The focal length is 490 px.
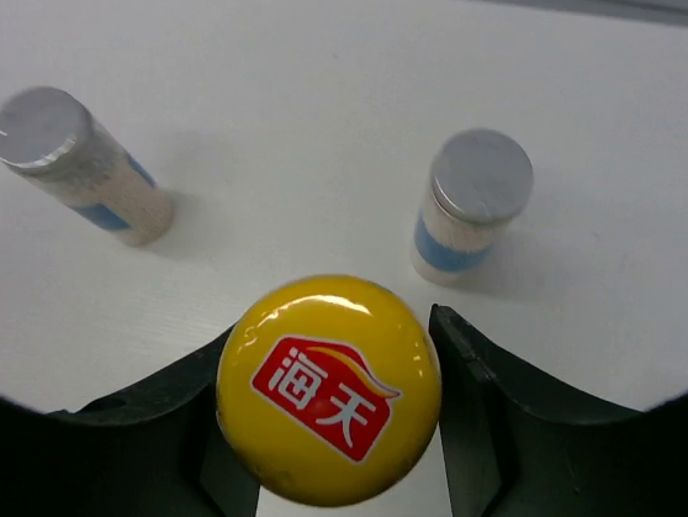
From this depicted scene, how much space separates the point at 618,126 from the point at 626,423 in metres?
0.48

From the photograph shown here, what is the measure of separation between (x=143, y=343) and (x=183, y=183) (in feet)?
0.47

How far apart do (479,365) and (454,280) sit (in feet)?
1.00

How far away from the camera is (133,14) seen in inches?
19.71

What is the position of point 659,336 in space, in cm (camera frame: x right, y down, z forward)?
(25.2, 6.2, 38.2)

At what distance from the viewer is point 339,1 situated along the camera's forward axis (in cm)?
49.3

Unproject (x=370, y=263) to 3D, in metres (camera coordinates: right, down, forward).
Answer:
(0.023, 0.004, 0.411)

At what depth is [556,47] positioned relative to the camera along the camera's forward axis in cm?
46.6

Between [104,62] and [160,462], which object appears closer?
[160,462]

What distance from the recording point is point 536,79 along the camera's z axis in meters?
0.46

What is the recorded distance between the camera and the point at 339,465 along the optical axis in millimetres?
73

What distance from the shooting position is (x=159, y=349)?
39.8 cm

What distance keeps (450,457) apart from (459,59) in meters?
0.43

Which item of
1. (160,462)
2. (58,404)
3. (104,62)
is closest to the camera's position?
(160,462)

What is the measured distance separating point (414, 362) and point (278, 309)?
0.02 meters

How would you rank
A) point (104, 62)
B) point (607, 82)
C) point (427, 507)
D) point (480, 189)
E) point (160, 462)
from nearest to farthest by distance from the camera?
1. point (160, 462)
2. point (480, 189)
3. point (427, 507)
4. point (607, 82)
5. point (104, 62)

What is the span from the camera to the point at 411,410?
75 mm

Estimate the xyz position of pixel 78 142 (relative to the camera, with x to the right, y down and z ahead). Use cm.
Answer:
(-16.1, -7.0, 29.4)

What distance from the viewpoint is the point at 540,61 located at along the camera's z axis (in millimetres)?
462

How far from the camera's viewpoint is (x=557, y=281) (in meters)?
0.40

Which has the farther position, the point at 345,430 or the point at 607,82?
the point at 607,82

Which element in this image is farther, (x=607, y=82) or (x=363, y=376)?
(x=607, y=82)

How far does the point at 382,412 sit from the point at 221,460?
34 mm
